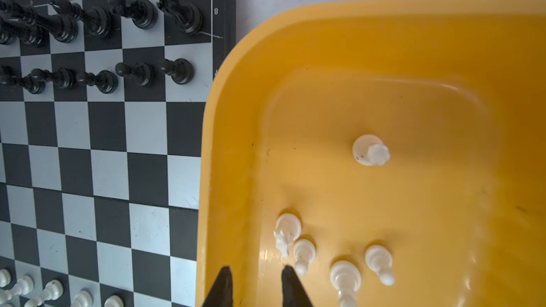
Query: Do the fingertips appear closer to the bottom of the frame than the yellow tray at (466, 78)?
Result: Yes.
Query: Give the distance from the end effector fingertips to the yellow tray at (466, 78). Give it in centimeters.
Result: 14.6 cm, roughly.
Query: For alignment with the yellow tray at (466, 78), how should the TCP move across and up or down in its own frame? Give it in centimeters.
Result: It's 11.5 cm right and 6.2 cm up.
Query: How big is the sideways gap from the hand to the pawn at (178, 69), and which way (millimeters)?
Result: Estimate: 46 mm left.
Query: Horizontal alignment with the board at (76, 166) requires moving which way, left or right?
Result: From what I can see, left.
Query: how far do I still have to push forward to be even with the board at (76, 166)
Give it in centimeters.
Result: The board at (76, 166): 10.6 cm.
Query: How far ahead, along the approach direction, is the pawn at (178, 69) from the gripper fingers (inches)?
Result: Around 3.5 in to go.
